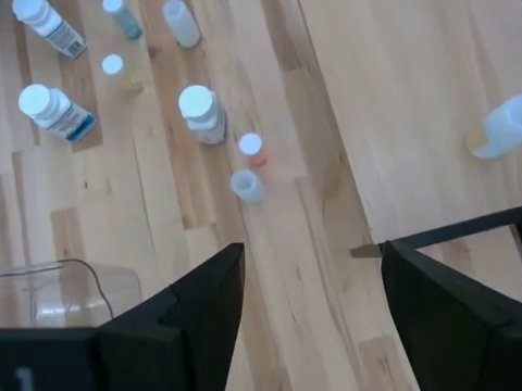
**In the camera's view, which way, right or left, should the white bottle seen at <46, 104> be pushed to move it away from the gripper?**
Left.

**Suppose the small pale translucent bottle seen at <518, 121> is centered in the frame; which way should the camera turn to center the round whitish cap seen at <251, 141> instead, right or left?**
Left.

**Which sideways direction, right or left, would not bring the gripper nearer to the white bottle seen at <46, 104> as the camera sees it?**
Right.

**If both were identical tools, which would look smaller to this wrist camera, the small pale translucent bottle seen at <518, 121> or the round whitish cap seen at <251, 141>?**
The round whitish cap.

**Would moving the round whitish cap seen at <251, 141> a bit to the left, as the camera sees it, bring it sideways closer to the small pale translucent bottle seen at <518, 121>?**
No.

